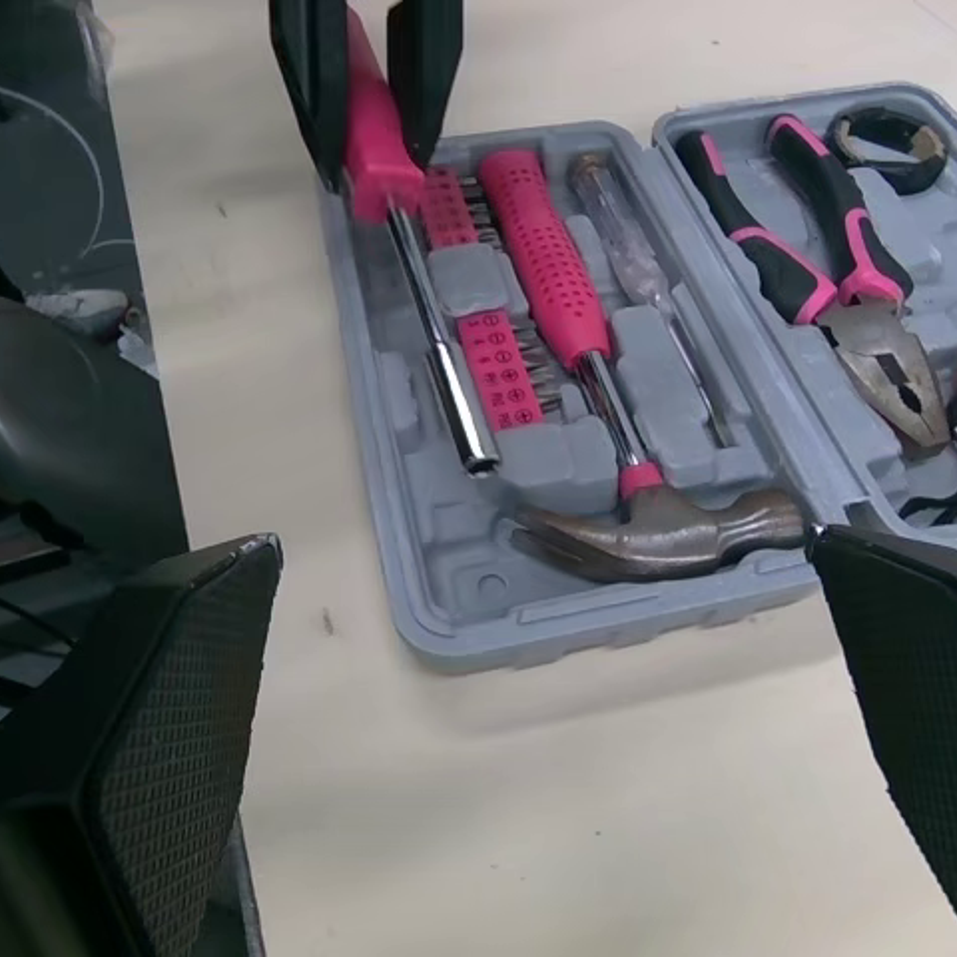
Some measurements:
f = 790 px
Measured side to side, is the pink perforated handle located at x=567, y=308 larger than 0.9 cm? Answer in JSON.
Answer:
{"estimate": true}
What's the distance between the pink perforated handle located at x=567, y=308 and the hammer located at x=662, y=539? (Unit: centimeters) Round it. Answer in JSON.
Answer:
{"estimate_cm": 8}
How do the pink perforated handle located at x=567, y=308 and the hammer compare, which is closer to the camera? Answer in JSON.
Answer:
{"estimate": "hammer"}
